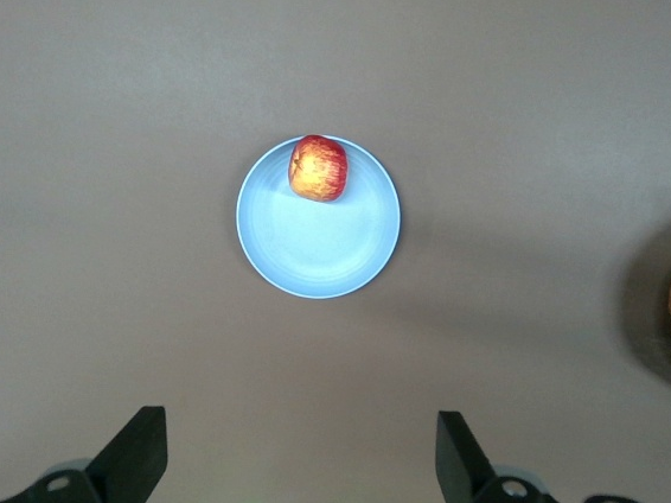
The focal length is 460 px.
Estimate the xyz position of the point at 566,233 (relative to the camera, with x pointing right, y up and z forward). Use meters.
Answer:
(0.294, 0.023, 0.586)

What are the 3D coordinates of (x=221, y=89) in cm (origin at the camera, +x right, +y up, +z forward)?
(-14.0, 19.8, 56.4)

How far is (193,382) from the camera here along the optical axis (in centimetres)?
64.0

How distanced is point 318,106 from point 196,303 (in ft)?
0.994

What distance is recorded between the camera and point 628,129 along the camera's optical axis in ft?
1.841

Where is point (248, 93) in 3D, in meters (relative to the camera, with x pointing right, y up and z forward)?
(-0.107, 0.193, 0.564)

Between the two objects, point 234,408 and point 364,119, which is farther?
point 234,408

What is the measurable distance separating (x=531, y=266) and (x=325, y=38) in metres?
0.383

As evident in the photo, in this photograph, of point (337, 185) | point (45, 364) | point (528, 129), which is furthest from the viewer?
point (45, 364)

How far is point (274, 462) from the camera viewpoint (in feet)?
2.167

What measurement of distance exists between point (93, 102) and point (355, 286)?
1.316 ft

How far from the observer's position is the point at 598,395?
0.626 meters

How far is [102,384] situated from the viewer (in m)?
0.644

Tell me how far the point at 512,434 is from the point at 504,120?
427 mm

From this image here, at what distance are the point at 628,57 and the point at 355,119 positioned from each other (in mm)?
329

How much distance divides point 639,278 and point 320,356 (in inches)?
16.94

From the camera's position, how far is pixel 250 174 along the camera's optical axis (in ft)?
1.851

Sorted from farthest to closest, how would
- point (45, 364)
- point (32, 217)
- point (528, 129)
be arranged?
point (45, 364) → point (32, 217) → point (528, 129)

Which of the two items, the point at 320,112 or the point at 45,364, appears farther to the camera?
the point at 45,364

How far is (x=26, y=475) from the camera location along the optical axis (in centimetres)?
67.6

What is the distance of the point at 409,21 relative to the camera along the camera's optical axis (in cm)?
54.5

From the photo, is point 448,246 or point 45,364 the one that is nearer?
point 448,246

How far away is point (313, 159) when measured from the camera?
1.679ft
